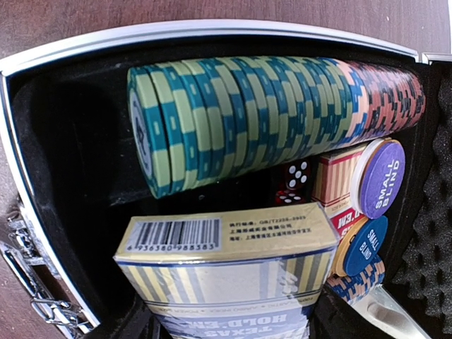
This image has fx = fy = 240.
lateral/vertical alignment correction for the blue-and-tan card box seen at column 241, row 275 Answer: The move is 0.2 cm right and 3.2 cm up.
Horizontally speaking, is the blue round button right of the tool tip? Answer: Yes.
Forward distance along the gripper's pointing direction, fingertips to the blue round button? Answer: Around 4.3 cm forward.
